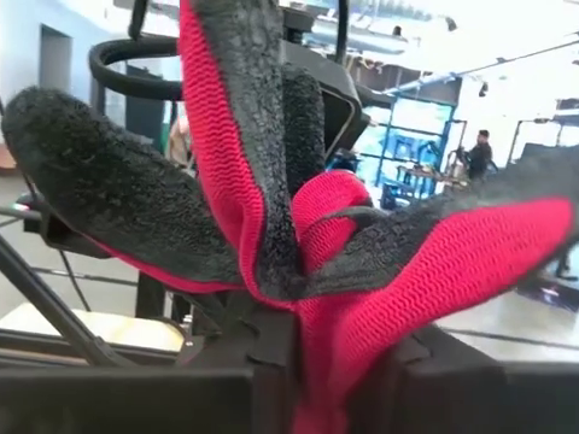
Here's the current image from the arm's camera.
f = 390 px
### which is nearer, pixel <565, 323> or pixel <393, 22>
Pixel <565, 323>.

### Need the camera-distance difference: pixel <76, 52> minus pixel <386, 350>.
4.79 m.

### How far into the scene is pixel <451, 150>, counting from the camera?
4.96 m.

### Pixel <255, 115> closer than 0.035 m to the lens? (Y/N)
N.

### Pixel <58, 35> — depth?
4.78 m.

